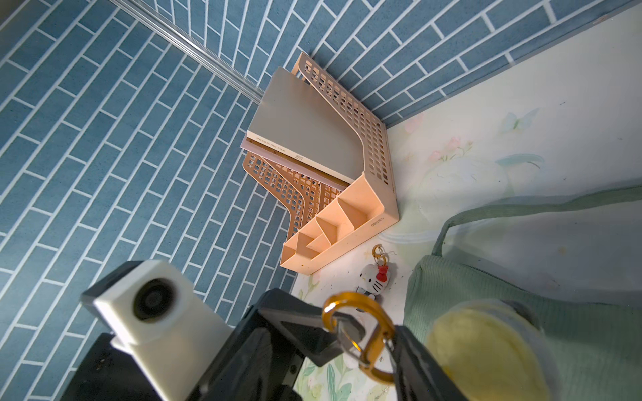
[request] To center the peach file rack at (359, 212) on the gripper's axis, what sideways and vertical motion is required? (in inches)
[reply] 3.0 inches right, 5.6 inches down
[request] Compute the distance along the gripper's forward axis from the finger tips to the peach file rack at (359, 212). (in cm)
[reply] around 37.6 centimeters
